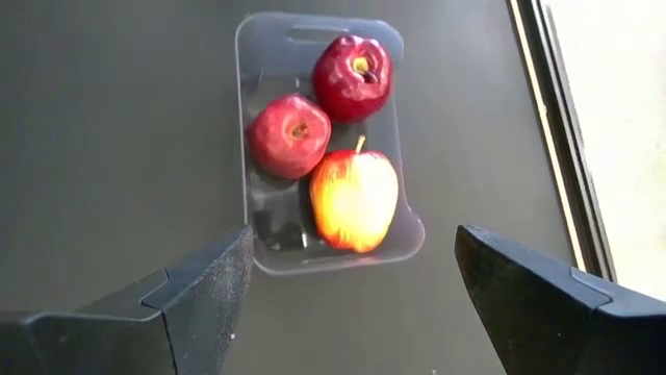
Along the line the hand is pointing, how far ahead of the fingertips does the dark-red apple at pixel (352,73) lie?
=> 7.5 in from the fingertips.
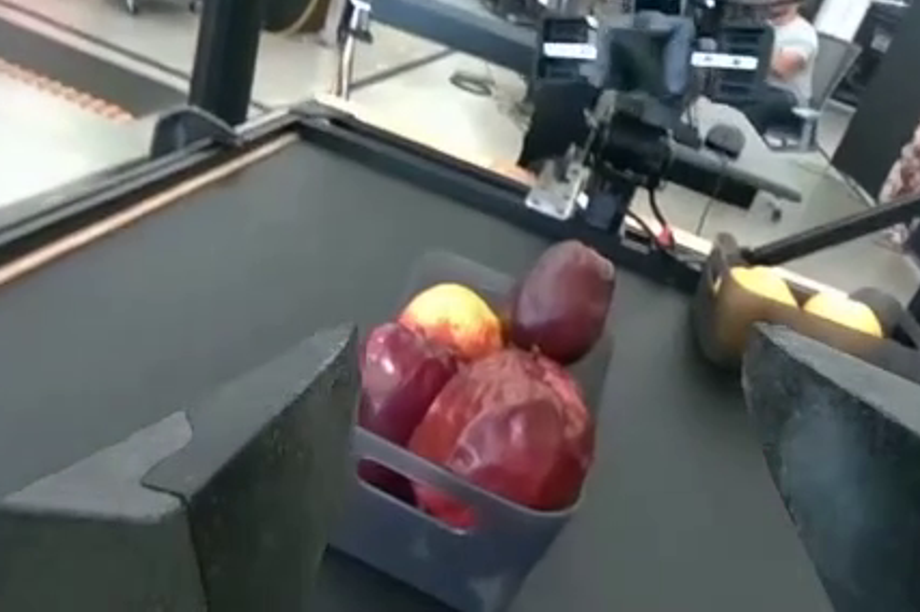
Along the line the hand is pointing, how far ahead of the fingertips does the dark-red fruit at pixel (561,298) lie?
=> 10.8 in from the fingertips.
